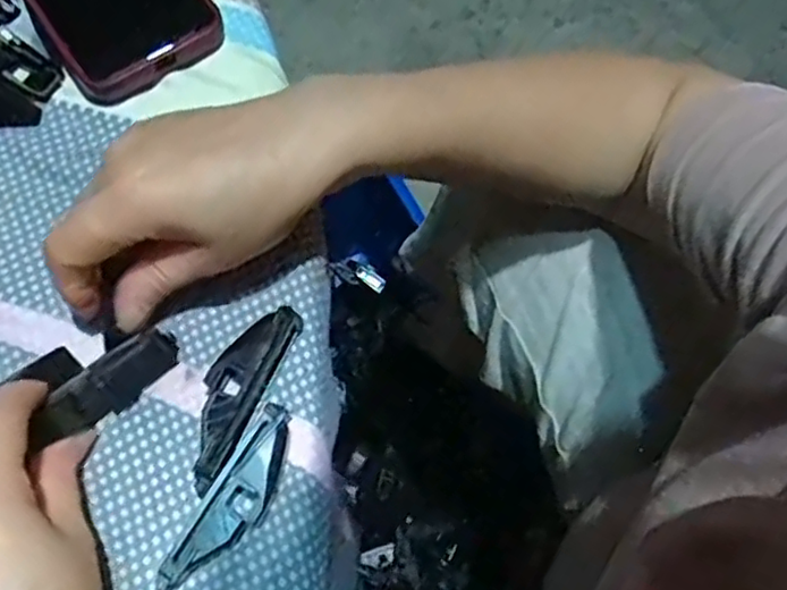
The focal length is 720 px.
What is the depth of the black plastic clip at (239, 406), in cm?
29.8
